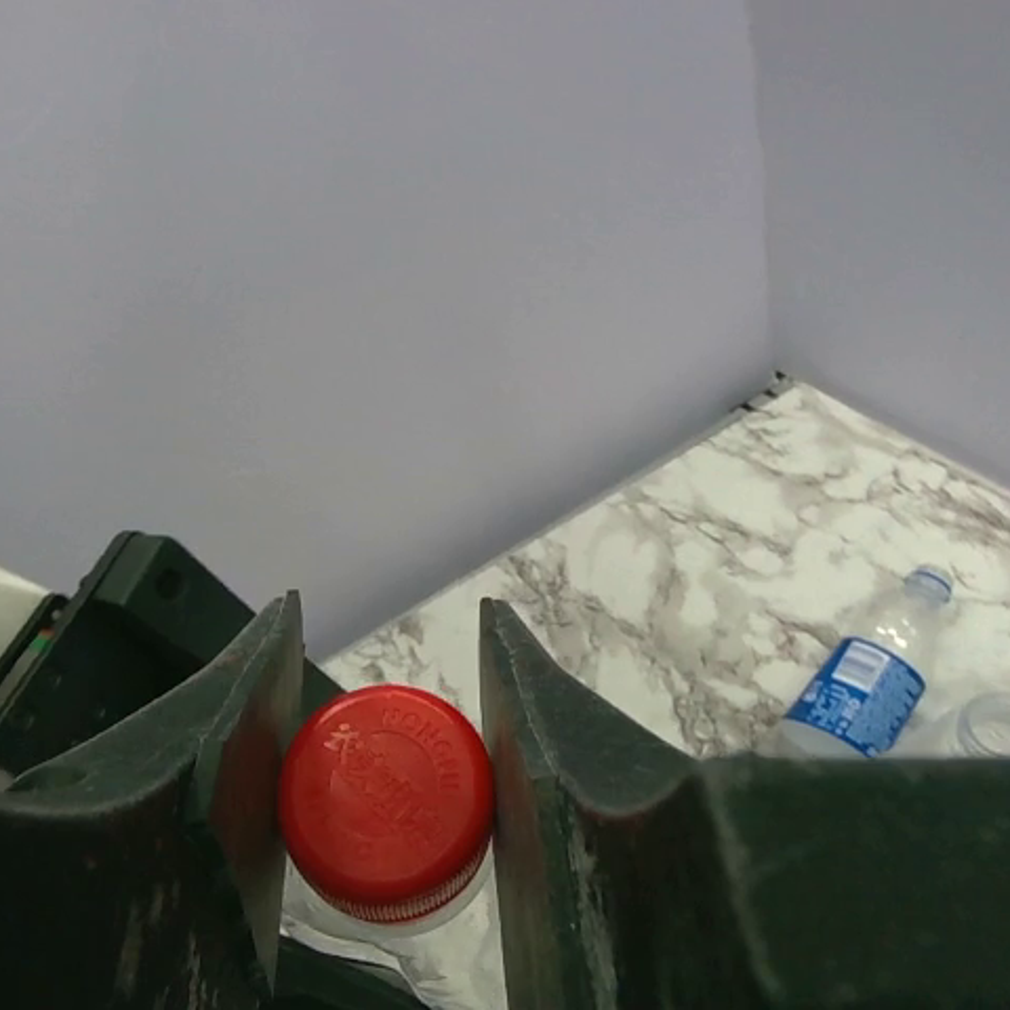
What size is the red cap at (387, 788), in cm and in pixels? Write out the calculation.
True span ≈ 3.0 cm
Edge pixels: (387, 687), (387, 920)
Span in the image = 920 - 687 = 233 px
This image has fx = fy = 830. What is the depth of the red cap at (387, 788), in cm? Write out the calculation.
Depth = focal length × true span / span in the image = 830 × 3.0 / 233 = 10.7 cm
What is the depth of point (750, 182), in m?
0.75
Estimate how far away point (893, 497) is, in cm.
71.4
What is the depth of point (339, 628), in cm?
81.8
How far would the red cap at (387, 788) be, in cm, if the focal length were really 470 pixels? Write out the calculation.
Depth = focal length × true span / span in the image = 470 × 3.0 / 233 = 6.1 cm
